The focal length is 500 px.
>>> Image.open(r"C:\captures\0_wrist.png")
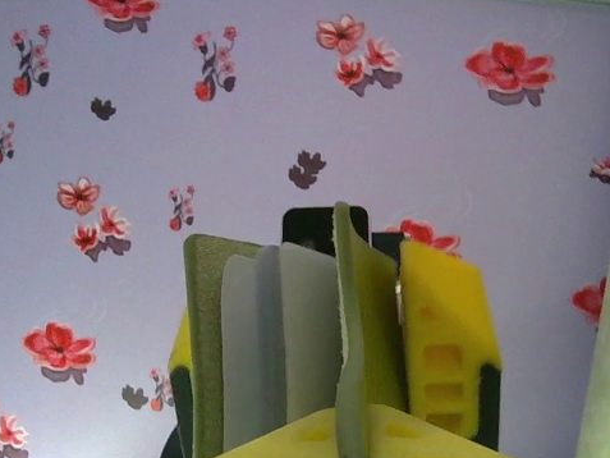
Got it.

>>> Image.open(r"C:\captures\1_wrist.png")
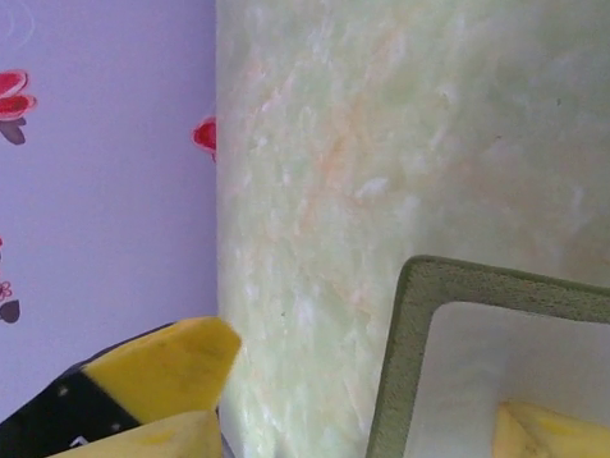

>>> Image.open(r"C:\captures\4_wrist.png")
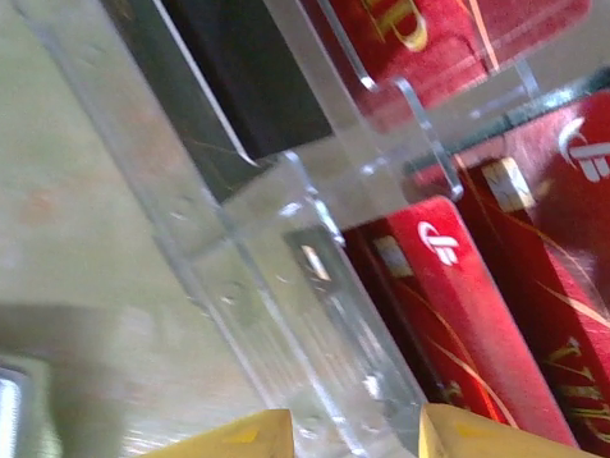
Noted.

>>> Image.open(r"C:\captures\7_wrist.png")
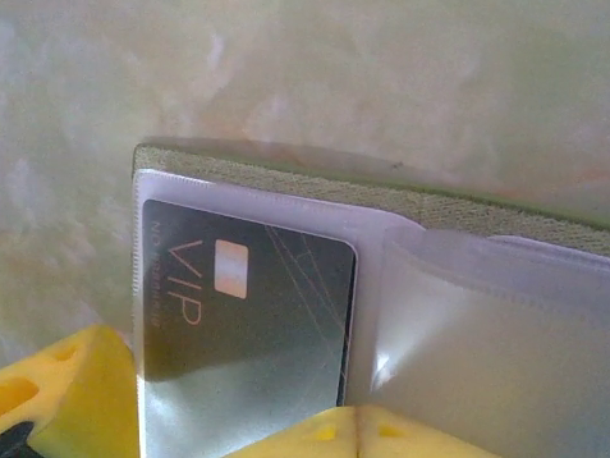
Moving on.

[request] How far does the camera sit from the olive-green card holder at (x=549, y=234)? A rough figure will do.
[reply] 75 mm
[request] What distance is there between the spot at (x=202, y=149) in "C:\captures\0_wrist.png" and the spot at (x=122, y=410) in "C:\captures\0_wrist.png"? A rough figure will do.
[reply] 401 mm
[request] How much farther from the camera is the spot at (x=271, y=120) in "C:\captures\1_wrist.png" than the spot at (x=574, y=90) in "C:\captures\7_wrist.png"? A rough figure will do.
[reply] 281 mm
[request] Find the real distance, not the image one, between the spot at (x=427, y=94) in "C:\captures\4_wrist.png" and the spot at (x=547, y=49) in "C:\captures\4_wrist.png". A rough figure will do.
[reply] 115 mm
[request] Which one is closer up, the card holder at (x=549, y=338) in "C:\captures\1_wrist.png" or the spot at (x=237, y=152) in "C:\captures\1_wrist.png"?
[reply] The card holder at (x=549, y=338) in "C:\captures\1_wrist.png"
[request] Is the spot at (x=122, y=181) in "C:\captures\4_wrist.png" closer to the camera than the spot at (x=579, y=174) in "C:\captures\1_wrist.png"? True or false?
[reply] False
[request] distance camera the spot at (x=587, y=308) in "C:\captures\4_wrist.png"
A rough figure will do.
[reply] 97 mm
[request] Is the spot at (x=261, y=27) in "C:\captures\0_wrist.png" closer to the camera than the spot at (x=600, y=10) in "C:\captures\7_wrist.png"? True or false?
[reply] False
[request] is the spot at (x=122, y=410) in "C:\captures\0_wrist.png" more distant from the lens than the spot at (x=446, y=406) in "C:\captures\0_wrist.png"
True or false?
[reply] True
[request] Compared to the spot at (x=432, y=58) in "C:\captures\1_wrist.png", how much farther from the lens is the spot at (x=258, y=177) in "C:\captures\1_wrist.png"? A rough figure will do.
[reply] 196 mm
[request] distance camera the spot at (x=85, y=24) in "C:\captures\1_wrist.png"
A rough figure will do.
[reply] 526 mm
